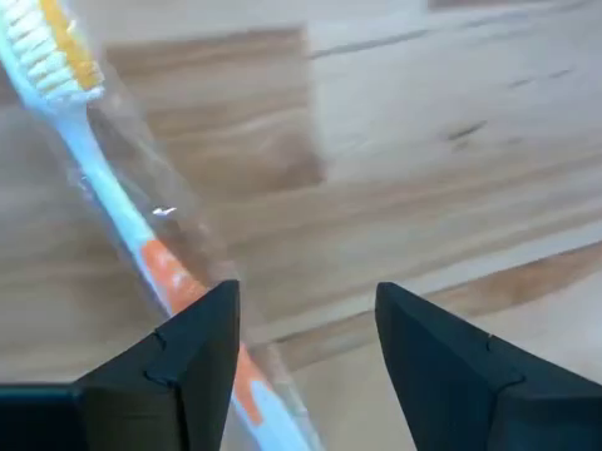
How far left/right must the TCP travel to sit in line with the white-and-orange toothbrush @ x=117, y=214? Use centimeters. 4.7 centimetres left.
